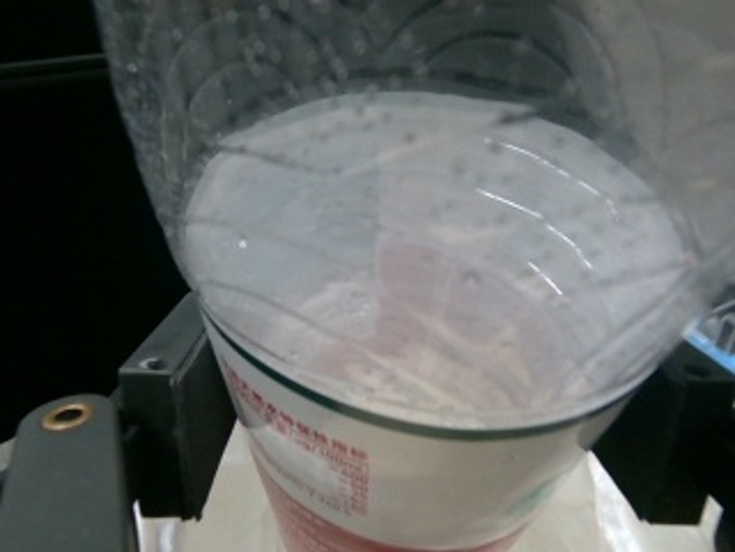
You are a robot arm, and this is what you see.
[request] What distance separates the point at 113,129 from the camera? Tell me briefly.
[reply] Seen from the camera, the point at 113,129 lies at a depth of 90.5 centimeters.
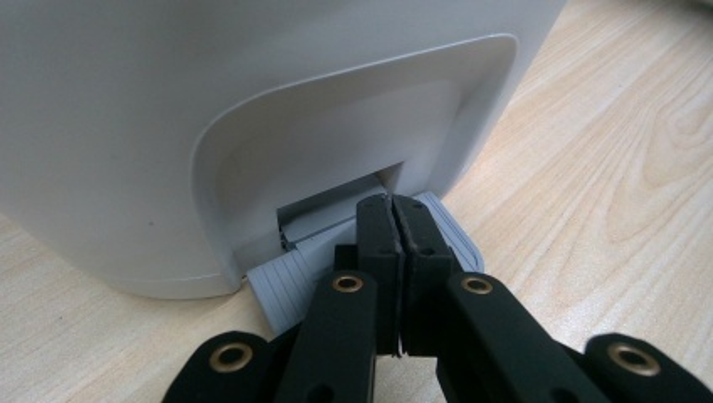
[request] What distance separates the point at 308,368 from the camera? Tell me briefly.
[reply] Seen from the camera, the point at 308,368 lies at a depth of 5.0 centimeters.
